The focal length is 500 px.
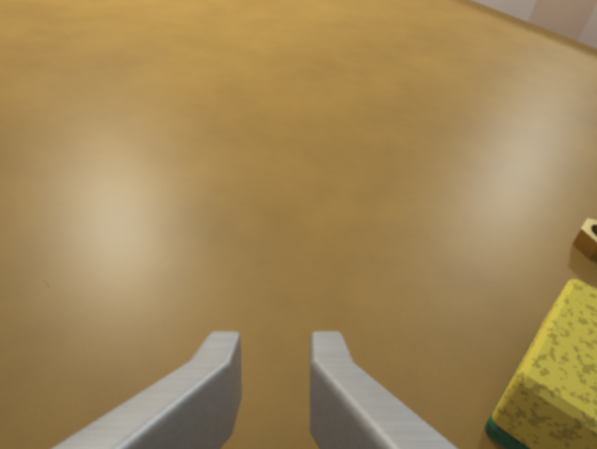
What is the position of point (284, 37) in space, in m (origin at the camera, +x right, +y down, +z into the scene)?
(-0.012, -0.155, 0.411)

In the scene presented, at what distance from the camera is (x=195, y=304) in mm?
188

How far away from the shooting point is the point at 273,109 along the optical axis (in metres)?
0.31

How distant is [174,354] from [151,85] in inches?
7.97

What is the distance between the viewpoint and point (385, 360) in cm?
17.8

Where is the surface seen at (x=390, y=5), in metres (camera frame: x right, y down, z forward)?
(0.099, -0.234, 0.524)

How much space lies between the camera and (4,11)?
1.252 feet

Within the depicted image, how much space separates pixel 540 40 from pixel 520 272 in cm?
37.4

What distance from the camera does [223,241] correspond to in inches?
8.48

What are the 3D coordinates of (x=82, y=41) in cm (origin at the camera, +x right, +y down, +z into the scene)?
(-15.3, -13.0, 35.6)

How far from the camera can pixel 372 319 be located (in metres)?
0.19

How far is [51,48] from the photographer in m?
0.34

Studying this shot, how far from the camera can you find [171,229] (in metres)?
0.22

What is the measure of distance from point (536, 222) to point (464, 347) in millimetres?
100

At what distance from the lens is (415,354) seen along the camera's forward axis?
18.2 centimetres
